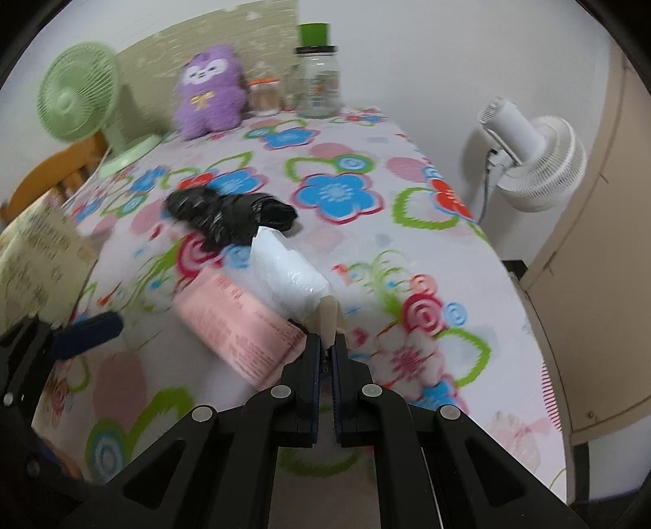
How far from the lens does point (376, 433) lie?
0.066m

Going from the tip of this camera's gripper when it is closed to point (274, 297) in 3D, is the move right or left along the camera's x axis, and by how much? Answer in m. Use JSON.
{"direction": "left", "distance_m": 0.030}

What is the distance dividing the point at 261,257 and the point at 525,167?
1.966 feet

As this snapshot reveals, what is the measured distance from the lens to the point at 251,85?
0.355m

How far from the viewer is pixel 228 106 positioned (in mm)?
354

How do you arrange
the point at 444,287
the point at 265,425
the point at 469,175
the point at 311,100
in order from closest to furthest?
the point at 265,425, the point at 444,287, the point at 311,100, the point at 469,175

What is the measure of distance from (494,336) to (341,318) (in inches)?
3.88

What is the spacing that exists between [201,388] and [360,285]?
113 millimetres

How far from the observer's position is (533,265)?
901mm

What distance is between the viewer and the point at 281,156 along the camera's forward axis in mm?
276

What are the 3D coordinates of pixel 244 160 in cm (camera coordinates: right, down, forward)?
(-10.0, -14.9, 28.0)

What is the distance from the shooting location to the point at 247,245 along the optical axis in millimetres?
180

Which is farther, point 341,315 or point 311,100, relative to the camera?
point 311,100

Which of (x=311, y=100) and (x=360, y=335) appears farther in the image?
(x=311, y=100)

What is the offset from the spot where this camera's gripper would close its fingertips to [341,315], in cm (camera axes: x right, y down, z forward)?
(0.8, -1.7, 0.2)

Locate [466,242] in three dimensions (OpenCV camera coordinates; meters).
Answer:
(0.116, -0.030, 0.178)

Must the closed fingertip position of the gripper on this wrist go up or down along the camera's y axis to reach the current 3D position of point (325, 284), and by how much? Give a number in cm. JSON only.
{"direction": "up", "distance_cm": 3.4}

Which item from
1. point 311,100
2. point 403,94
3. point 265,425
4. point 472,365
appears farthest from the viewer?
point 403,94

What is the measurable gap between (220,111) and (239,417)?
0.474 meters

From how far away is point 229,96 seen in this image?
345mm

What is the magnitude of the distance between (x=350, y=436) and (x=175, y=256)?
18.3 centimetres

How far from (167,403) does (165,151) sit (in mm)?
458

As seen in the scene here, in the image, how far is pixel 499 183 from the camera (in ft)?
1.530

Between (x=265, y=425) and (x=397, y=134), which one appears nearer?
(x=265, y=425)

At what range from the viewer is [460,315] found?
13.8cm

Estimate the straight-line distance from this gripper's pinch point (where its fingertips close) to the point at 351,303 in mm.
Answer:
32

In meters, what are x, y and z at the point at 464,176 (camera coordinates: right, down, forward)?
(0.428, -0.311, 0.631)
